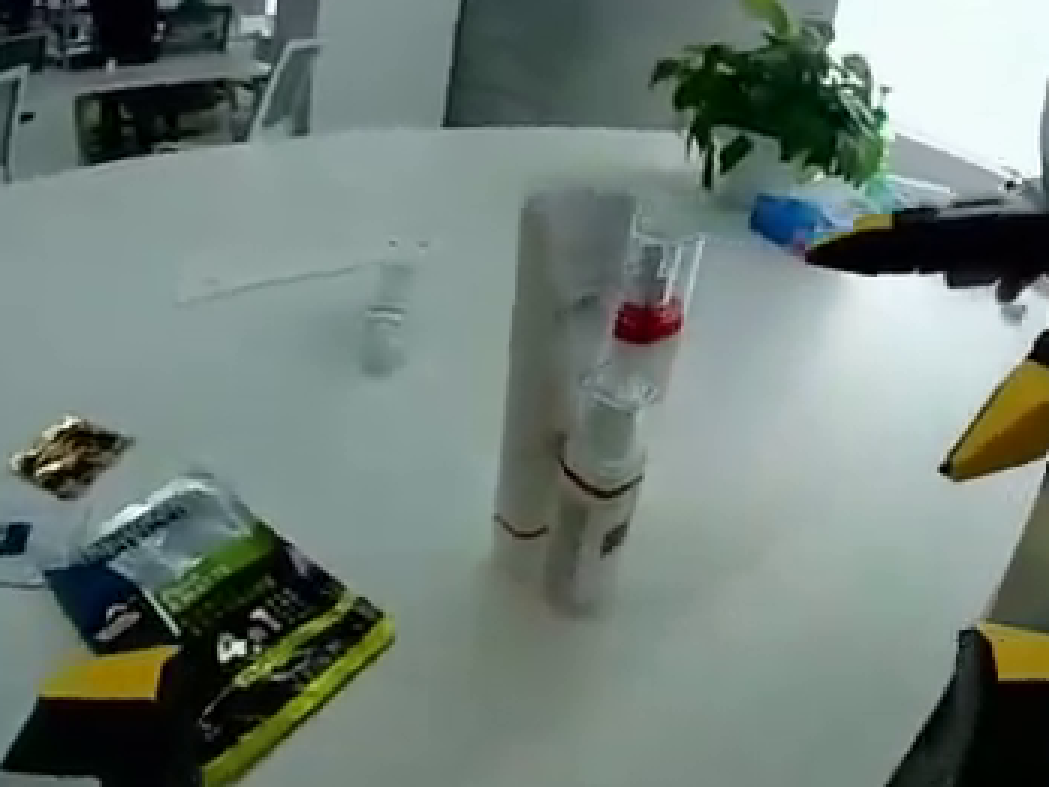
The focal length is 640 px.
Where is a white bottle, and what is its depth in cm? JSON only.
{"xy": [601, 471], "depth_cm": 24.0}
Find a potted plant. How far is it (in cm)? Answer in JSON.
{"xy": [782, 113], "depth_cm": 90.3}
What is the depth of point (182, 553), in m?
0.26
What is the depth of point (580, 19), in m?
3.11
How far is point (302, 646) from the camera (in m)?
0.23
